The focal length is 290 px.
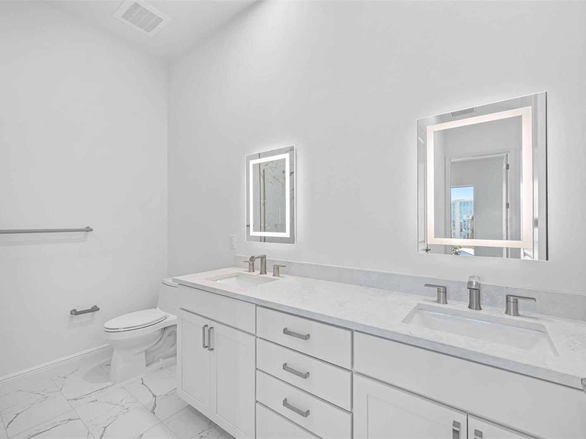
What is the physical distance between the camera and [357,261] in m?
1.63

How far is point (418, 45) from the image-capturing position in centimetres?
142

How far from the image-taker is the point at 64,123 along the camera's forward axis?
229cm

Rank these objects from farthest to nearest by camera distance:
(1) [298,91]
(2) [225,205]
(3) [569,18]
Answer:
(2) [225,205], (1) [298,91], (3) [569,18]

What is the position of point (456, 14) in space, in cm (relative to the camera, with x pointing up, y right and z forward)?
(94, 75, 131)

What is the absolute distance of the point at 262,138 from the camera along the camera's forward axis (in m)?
2.11

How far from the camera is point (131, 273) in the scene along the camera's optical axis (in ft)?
8.74

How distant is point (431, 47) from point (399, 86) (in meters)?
0.21

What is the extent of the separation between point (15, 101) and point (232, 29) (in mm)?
1676

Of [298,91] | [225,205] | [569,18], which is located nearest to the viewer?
[569,18]

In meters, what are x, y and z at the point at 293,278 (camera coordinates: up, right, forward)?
(-0.38, 0.00, 1.81)

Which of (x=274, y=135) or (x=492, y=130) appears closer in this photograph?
(x=492, y=130)

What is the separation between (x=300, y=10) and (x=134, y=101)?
5.76 feet

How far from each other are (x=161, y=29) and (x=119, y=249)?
1946mm

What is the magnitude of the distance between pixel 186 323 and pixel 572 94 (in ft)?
7.01

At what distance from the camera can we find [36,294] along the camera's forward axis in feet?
7.01

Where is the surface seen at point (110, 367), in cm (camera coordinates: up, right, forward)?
(-121, -149, 233)

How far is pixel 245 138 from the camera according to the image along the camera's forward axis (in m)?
2.23

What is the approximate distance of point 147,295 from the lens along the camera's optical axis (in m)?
2.79

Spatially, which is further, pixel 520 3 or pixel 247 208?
pixel 247 208

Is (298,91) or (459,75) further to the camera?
(298,91)

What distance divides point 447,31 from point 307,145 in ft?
2.97

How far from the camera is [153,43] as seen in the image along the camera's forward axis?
8.69 ft
